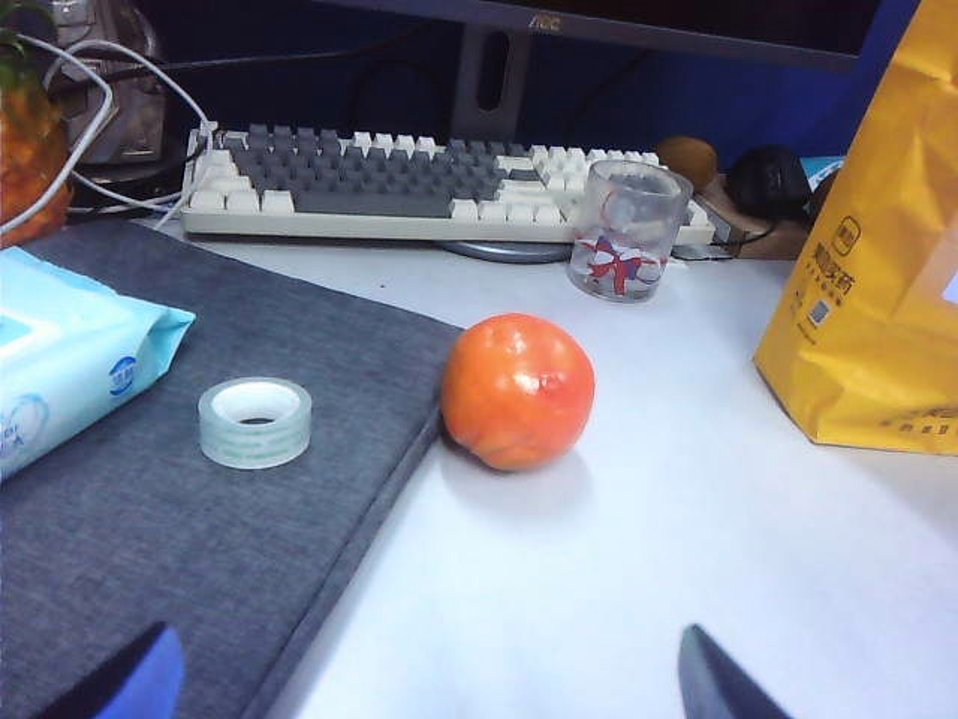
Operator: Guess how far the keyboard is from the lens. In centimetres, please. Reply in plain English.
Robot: It's roughly 52.6 centimetres from the lens.
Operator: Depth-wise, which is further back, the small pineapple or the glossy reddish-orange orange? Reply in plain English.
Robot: It's the small pineapple.
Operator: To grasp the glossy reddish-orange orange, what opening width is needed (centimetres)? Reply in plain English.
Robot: roughly 7.0 centimetres
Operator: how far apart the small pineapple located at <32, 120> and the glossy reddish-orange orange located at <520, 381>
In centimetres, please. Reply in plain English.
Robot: They're about 32.9 centimetres apart.
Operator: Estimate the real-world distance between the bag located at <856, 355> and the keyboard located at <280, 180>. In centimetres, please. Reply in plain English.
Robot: 41.8 centimetres or so.
